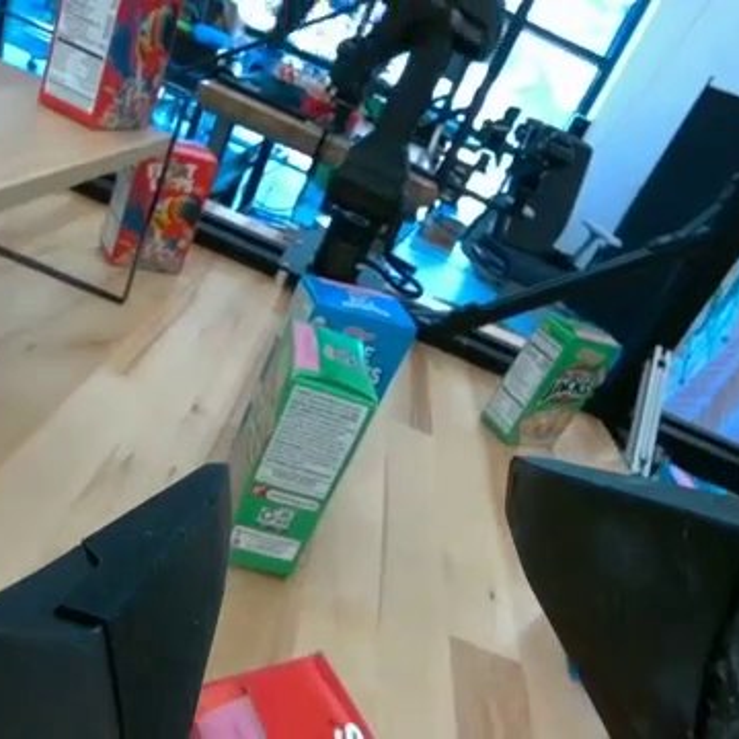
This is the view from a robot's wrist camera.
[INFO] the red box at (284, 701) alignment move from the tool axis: left by 0.6 inches; down by 2.6 inches
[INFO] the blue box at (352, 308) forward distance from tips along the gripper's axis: 11.9 inches
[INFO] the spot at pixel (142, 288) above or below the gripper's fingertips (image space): above
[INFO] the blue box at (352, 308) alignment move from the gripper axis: right by 0.7 inches; down by 1.8 inches
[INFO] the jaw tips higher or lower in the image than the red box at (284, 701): higher
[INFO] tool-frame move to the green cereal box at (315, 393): left by 0.3 inches; down by 2.2 inches; forward by 7.4 inches
